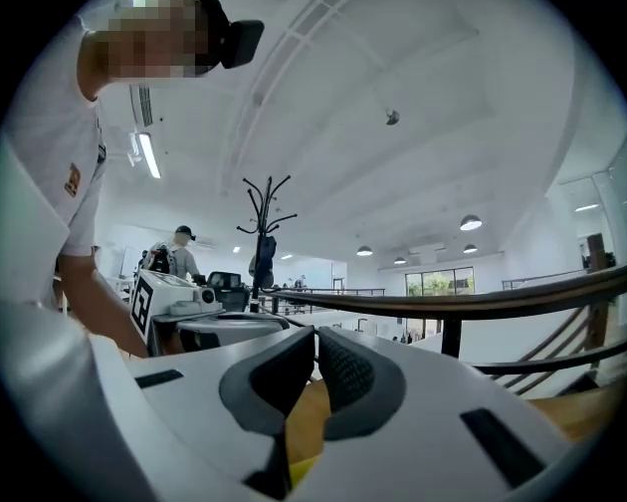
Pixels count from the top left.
Input: From this vantage point, how far off is pixel (357, 121), in m?
Output: Roughly 2.5 meters.
Input: Which is the more distant of pixel (313, 173) and pixel (313, 121)?
Output: I think pixel (313, 173).
Input: how far pixel (357, 121) from pixel (382, 206)
I need it in m.
Output: Estimated: 3.5 meters.
Input: Estimate how far pixel (377, 141) lies from pixel (313, 173) in the physical scene. I need it in m.
Output: Approximately 1.9 meters.
Input: how far apart pixel (398, 152) and pixel (393, 139)
I need it in m.
Output: 0.4 meters or so.
Input: Please tell me the depth of pixel (393, 139) as seen from the camera. I need it in m.
Output: Roughly 2.8 meters from the viewpoint.
Input: Out of pixel (377, 141) and pixel (382, 206), which one is the farther away?
Output: Looks like pixel (382, 206).
